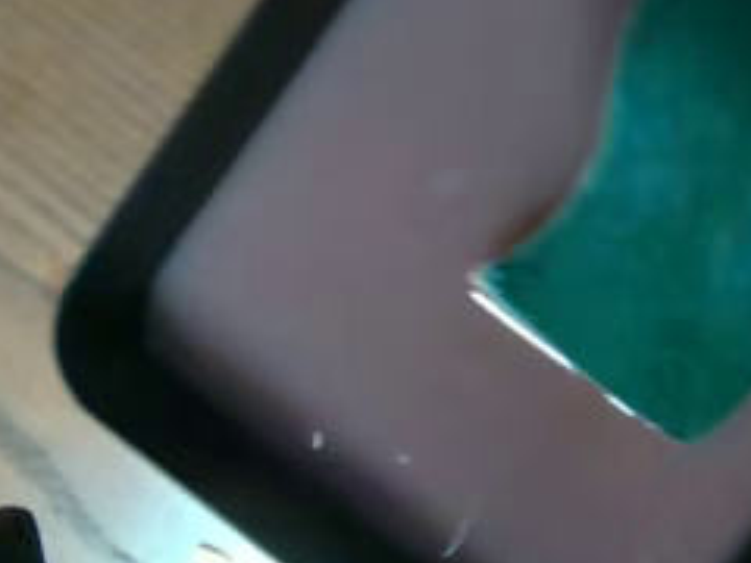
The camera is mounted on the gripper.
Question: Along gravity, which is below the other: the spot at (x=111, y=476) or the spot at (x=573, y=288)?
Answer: the spot at (x=111, y=476)

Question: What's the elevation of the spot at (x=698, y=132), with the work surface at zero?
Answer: roughly 2.8 cm

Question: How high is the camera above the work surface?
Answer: roughly 27.6 cm

